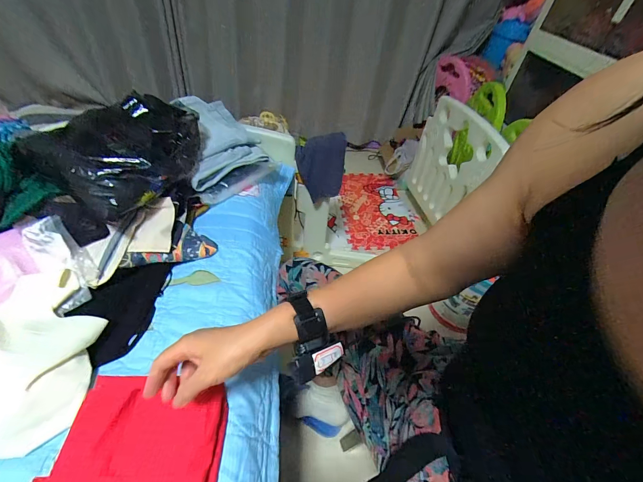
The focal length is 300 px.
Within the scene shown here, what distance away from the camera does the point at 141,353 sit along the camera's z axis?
450mm

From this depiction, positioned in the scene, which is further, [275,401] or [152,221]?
[152,221]

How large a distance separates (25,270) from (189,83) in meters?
1.490

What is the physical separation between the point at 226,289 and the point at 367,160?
1.631m

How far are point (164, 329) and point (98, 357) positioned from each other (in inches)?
3.62

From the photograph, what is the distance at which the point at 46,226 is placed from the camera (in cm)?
47.3

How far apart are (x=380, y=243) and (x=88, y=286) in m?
1.139

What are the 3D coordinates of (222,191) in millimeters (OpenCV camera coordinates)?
(-231, -116, 700)

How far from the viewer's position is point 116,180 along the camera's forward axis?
499 mm

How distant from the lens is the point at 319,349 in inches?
14.40

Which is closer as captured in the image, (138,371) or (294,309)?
(294,309)

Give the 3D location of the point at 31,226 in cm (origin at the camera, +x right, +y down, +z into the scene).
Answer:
(-45.7, -2.3, 46.9)

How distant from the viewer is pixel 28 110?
146.8 centimetres

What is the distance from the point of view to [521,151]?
261 mm

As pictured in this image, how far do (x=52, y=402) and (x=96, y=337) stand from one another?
0.088 metres

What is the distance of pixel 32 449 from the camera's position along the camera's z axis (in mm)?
357

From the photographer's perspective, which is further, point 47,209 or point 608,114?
point 47,209

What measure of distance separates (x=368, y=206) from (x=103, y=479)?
1.455 m

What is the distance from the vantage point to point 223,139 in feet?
2.428

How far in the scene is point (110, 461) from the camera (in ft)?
1.125

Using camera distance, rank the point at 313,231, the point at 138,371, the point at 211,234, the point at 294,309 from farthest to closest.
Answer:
1. the point at 313,231
2. the point at 211,234
3. the point at 138,371
4. the point at 294,309

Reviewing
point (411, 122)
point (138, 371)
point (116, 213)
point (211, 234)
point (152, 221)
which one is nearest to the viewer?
point (138, 371)

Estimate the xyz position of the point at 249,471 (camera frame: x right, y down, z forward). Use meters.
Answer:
(-0.093, 0.297, 0.383)
